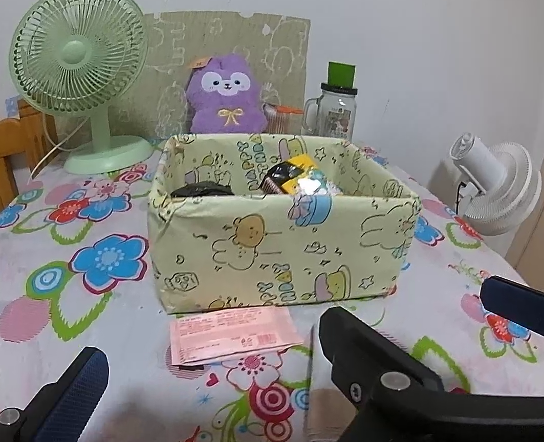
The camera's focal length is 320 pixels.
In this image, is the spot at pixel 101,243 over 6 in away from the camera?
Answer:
Yes.
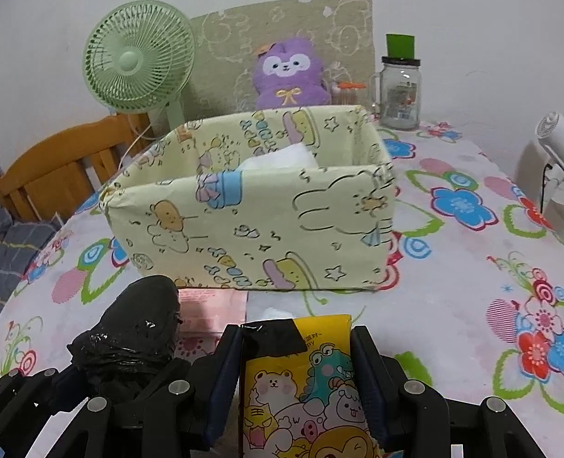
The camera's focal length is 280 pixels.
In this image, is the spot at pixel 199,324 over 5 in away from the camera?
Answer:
Yes.
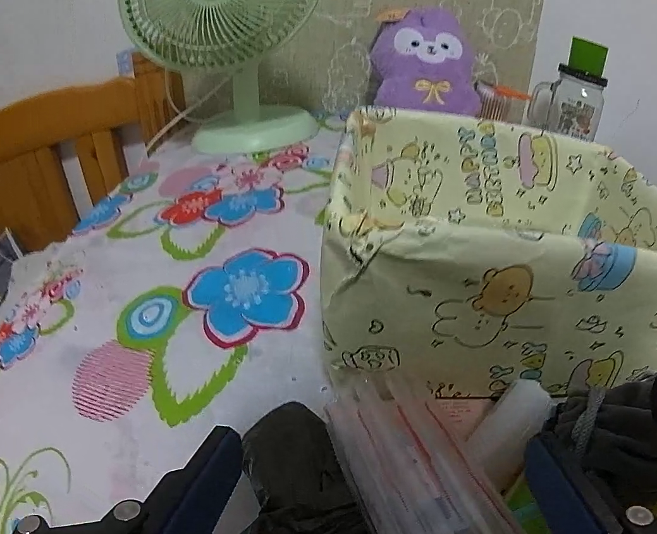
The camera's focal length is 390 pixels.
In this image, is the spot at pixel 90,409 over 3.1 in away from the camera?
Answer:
Yes.
